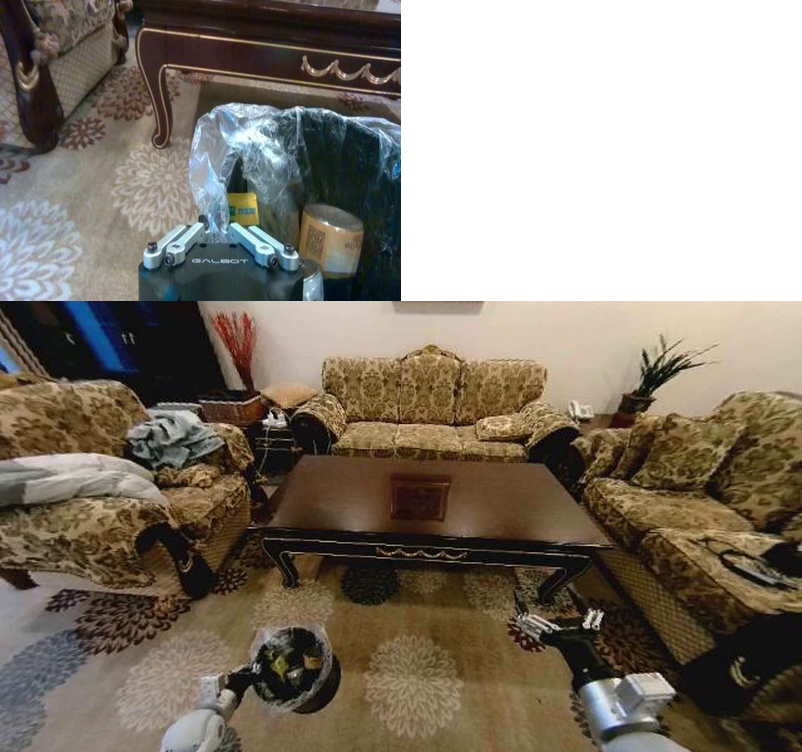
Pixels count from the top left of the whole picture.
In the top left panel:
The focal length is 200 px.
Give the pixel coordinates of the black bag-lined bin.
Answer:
[350,169]

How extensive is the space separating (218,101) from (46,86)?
0.857 metres

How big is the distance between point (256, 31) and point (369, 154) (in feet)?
1.881

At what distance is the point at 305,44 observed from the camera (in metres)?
0.728

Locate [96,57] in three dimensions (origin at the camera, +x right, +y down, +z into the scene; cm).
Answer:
(-63.6, -42.8, 121.0)

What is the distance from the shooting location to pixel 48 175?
809mm

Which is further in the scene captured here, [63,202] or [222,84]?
[222,84]

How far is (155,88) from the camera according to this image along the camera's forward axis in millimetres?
872

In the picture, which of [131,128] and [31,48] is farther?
[131,128]

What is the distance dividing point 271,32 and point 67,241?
2.818 ft

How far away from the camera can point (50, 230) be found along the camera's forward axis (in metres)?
0.660

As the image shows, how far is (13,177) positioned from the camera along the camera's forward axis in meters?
0.788

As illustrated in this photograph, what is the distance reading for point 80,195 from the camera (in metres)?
0.759

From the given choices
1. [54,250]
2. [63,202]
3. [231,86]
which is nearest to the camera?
[54,250]

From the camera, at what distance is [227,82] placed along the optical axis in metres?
1.440

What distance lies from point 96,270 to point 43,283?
0.133 metres

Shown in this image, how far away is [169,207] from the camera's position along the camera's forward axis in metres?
0.756

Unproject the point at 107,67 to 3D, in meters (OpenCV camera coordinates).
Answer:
(-0.636, -0.422, 1.353)
